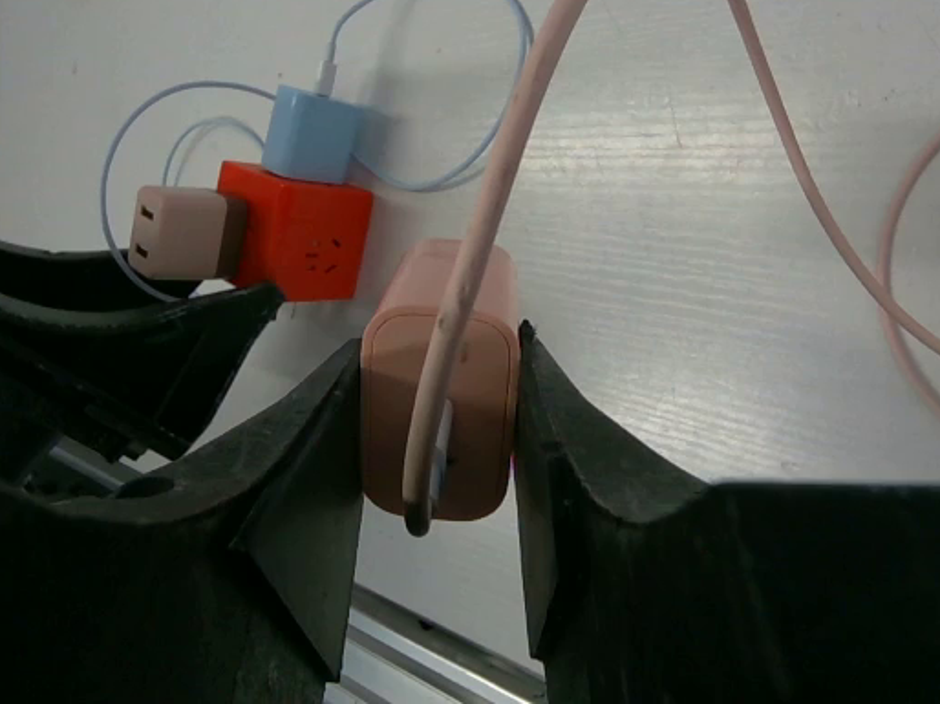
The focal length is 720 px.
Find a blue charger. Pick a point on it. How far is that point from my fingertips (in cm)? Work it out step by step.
Where the fingertips would meet: pixel (440, 351), depth ~ 14.9 cm
Blue charger: pixel (315, 128), depth ~ 35.2 cm
Forward = object depth - fingertip depth = 35.2 - 14.9 = 20.3 cm
Right of the fingertips ~ -6.9 cm
Down from the fingertips ~ -8.4 cm
Total distance = sqrt(forward**2 + right**2 + down**2) = sqrt(20.3**2 + (-6.9)**2 + (-8.4)**2) = 23.0 cm
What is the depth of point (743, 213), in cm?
26.2
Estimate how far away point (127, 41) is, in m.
0.540
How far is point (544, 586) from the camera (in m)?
0.089
